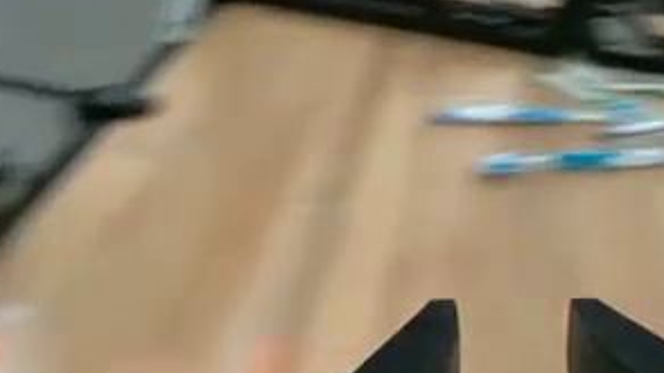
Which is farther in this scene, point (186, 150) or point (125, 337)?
point (186, 150)

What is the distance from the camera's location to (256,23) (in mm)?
728

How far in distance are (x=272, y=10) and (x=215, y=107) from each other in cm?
20.5

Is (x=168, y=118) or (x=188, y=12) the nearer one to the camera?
(x=168, y=118)

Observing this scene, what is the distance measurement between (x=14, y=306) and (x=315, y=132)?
24.9 cm

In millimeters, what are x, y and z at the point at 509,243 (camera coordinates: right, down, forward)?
(121, 38, 481)

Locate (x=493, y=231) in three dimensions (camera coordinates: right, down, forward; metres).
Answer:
(0.112, 0.031, 0.489)

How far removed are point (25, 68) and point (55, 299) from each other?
84.67 inches

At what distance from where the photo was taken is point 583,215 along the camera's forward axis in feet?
1.67

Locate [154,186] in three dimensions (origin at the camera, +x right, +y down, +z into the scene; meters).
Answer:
(-0.115, 0.000, 0.506)

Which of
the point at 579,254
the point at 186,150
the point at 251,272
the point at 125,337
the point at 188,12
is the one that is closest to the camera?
the point at 125,337

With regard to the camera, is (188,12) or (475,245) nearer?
(475,245)

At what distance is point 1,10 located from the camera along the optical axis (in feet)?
8.87

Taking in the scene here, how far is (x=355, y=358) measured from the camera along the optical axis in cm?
39.3

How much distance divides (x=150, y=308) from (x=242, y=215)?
0.313 ft

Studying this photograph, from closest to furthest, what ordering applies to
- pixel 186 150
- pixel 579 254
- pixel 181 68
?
1. pixel 579 254
2. pixel 186 150
3. pixel 181 68

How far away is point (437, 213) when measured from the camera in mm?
502

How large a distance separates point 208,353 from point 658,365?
1.112ft

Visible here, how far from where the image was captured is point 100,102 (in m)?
0.57

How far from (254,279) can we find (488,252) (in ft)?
0.50

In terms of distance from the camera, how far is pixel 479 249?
18.60 inches

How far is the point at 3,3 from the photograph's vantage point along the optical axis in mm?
2755

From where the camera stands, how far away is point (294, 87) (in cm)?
63.4
